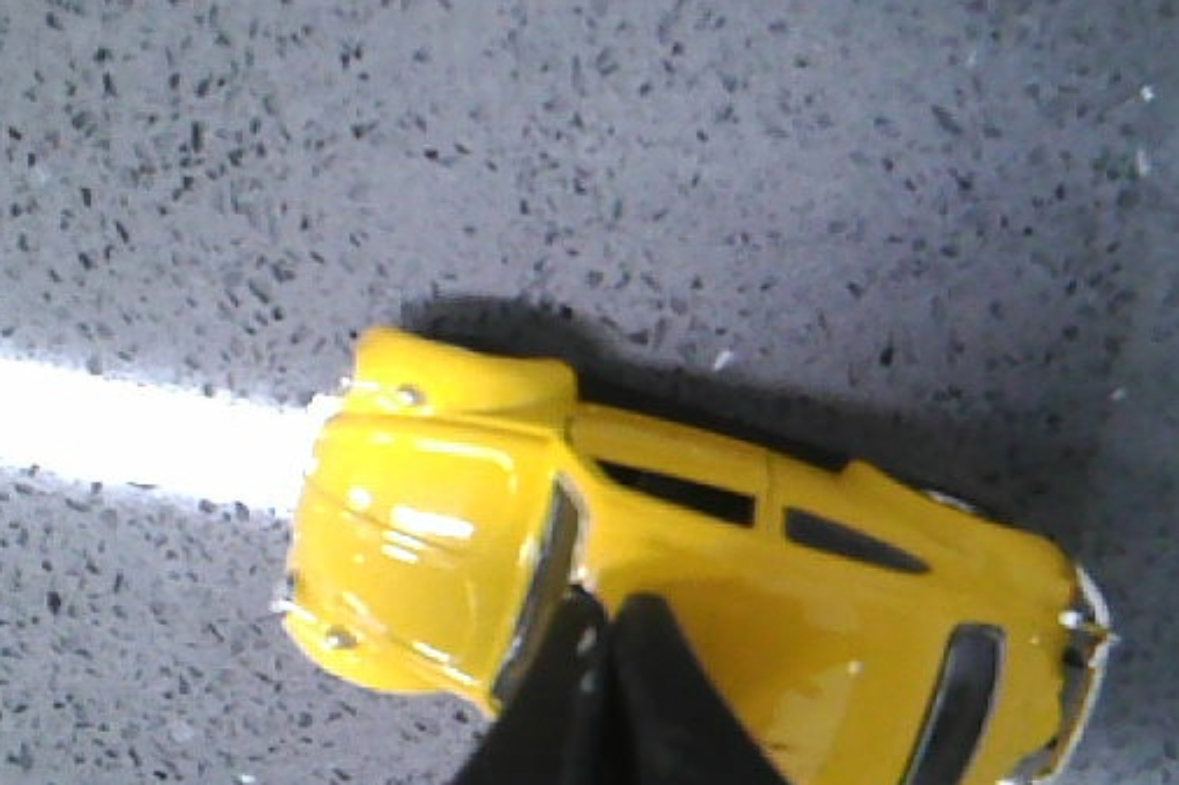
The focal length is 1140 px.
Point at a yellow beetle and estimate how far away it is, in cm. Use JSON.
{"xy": [907, 646], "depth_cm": 13.1}
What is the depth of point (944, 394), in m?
0.161
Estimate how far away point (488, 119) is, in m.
0.161
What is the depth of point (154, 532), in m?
0.171
